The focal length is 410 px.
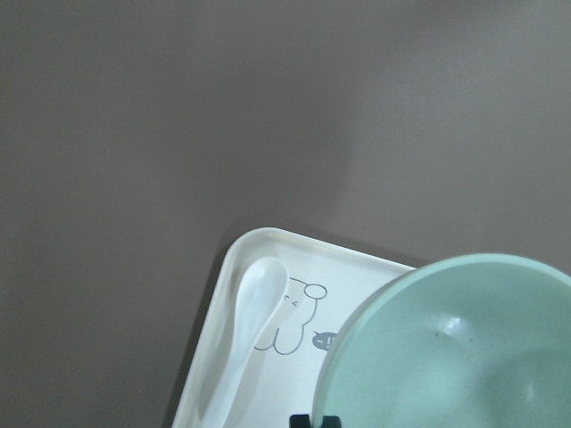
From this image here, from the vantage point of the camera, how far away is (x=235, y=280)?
0.319m

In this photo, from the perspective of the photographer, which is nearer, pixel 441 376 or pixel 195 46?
pixel 441 376

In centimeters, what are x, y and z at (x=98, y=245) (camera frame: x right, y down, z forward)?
(-13.9, 2.2, 30.8)

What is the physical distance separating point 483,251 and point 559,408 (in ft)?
0.636

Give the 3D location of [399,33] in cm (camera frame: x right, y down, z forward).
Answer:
(9.3, -15.1, 34.1)

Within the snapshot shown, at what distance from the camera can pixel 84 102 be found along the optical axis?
301 millimetres

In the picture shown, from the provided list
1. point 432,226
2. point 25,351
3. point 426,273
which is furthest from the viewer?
point 432,226

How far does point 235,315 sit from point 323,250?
0.282ft

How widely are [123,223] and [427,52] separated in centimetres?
28.1

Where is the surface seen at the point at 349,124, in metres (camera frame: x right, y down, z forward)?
(0.051, -0.075, 0.337)

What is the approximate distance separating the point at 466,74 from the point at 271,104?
170 millimetres

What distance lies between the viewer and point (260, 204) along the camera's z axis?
1.074 ft

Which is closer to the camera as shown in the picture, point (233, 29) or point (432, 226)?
point (233, 29)

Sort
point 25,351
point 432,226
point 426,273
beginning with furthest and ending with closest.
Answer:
1. point 432,226
2. point 25,351
3. point 426,273

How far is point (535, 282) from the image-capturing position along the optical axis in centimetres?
18.5

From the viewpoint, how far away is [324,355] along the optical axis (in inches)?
13.42

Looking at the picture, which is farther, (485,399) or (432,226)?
(432,226)

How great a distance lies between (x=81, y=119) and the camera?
0.301 m

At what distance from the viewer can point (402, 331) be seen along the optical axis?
7.68 inches

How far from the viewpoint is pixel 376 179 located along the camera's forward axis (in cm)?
34.4

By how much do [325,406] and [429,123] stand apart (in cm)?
25.7

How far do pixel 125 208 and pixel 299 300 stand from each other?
0.152 metres

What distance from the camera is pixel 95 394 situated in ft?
1.023
